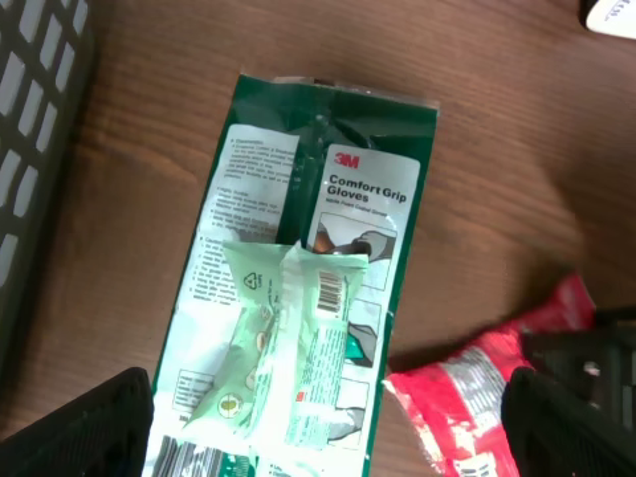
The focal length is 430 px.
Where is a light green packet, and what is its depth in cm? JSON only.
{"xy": [260, 418], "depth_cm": 21.6}
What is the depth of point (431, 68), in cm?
32.6
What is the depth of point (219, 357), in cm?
25.4
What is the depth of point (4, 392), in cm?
24.7
